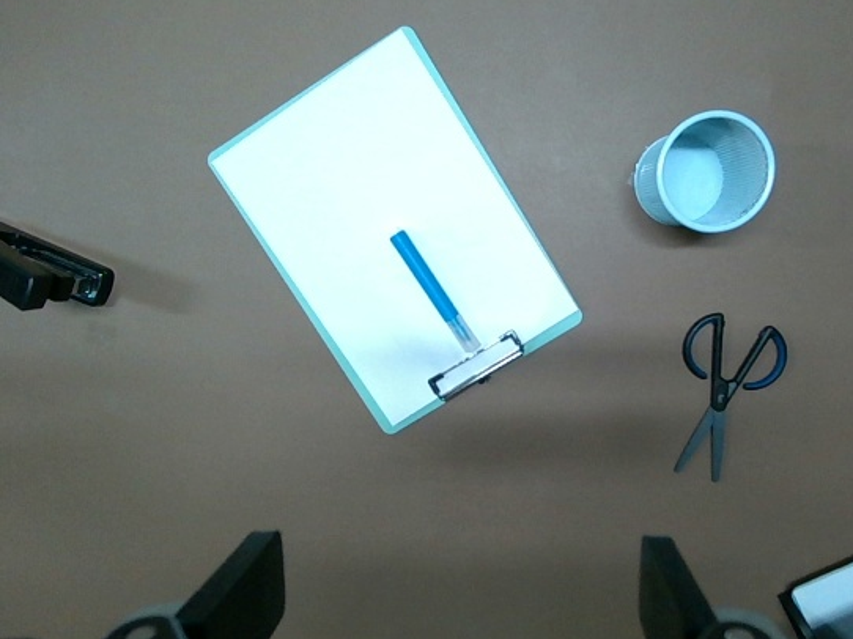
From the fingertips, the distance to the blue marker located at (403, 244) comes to 418 millimetres.
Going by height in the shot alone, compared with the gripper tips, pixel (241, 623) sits lower.
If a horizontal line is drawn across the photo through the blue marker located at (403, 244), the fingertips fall below it.
